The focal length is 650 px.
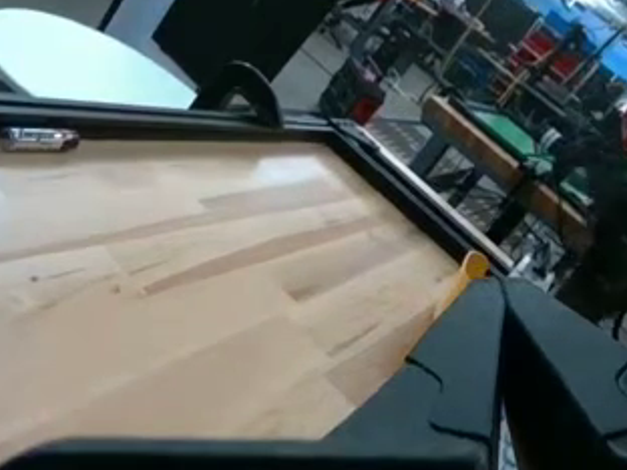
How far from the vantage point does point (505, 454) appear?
422mm

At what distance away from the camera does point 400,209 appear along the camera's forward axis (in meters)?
0.803

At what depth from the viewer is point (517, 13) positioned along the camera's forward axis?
13.692ft

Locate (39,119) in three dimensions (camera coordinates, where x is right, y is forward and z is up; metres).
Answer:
(-0.173, 0.459, 0.076)

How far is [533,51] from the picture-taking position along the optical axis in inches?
161.50

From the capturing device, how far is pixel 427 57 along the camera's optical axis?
4202mm

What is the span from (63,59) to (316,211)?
0.635m

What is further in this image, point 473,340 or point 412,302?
point 412,302

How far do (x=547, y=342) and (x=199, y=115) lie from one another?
0.583 metres

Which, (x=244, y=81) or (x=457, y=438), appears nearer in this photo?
(x=457, y=438)

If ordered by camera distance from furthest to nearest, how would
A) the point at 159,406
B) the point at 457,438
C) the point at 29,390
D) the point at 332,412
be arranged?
the point at 332,412, the point at 159,406, the point at 29,390, the point at 457,438

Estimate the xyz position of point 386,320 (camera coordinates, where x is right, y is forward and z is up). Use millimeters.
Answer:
(63, 549, -71)

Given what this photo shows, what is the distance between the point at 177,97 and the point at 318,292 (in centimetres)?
80.8

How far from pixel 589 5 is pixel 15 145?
178.02 inches

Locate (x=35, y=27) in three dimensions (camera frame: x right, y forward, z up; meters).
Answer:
(-0.431, 1.115, 0.331)

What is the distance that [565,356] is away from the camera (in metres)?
0.072

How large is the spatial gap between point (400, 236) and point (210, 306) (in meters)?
0.344

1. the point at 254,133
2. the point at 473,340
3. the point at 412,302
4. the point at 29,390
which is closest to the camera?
the point at 473,340

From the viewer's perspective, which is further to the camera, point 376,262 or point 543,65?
point 543,65

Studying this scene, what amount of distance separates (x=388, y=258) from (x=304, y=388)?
0.270m

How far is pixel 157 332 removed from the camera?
1.259ft

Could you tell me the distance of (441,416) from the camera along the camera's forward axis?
6.1 cm

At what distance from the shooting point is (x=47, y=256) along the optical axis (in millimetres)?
384
